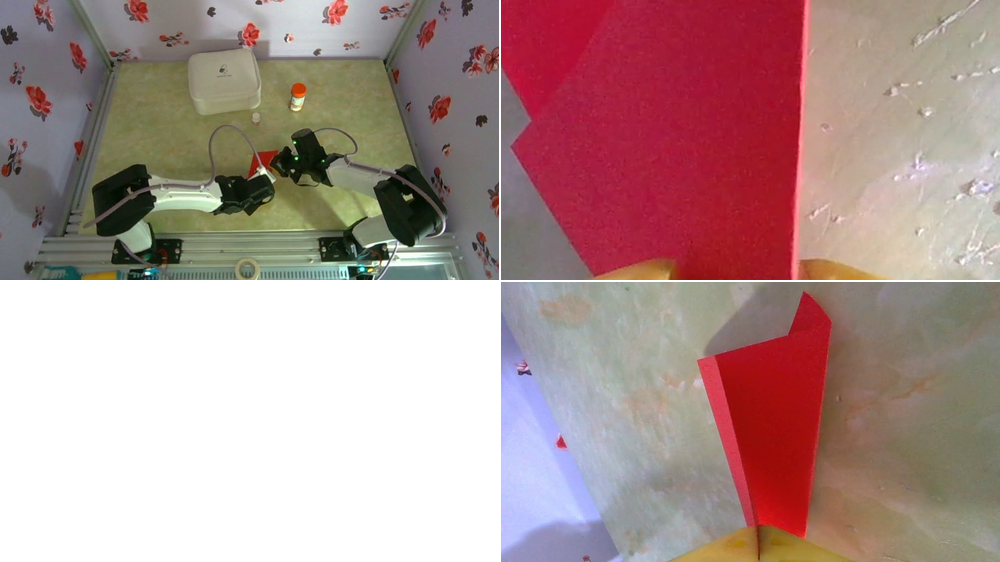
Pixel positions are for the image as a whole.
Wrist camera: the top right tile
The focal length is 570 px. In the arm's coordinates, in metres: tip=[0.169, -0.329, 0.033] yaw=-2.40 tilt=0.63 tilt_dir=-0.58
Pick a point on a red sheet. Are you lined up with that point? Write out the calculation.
Red sheet: pixel (658, 18)
Spot straight below the gripper: (742, 247)
Error right in the picture ≈ -0.018 m
Error up in the picture ≈ 0.042 m
Picture right, in the arm's axes = (cos(yaw), sin(yaw)) = (cos(-2.40), sin(-2.40)) = (-0.737, -0.675)
Picture up, in the arm's axes = (-sin(yaw), cos(yaw)) = (0.675, -0.737)
Move = error right × picture right + error up × picture up = -0.018 × (-0.737, -0.675) + 0.042 × (0.675, -0.737) = (0.042, -0.019) m
Goal = tip + move = (0.169, -0.329) + (0.042, -0.019) = (0.211, -0.348) m
Length of the move = √(0.042² + (-0.019)²) = 0.046 m
Lined up (within 0.02 m)? 0.046 ≥ 0.02, so no
